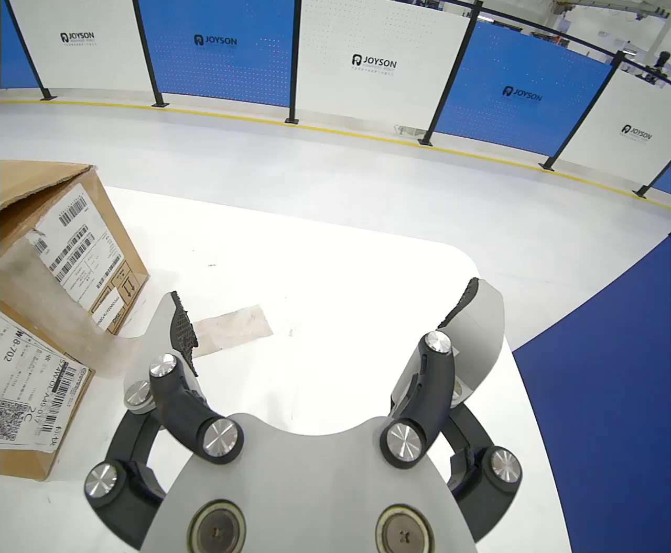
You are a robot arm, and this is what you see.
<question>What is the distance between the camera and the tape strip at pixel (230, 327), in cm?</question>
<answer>32 cm.</answer>
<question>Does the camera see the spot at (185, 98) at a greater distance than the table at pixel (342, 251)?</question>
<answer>Yes.</answer>
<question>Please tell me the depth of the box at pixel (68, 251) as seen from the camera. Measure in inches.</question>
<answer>9 in.</answer>
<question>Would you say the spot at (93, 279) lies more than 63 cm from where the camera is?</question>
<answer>No.</answer>
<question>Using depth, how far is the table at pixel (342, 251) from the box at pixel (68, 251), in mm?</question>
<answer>336 mm.</answer>
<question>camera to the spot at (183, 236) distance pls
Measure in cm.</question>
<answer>41 cm.</answer>
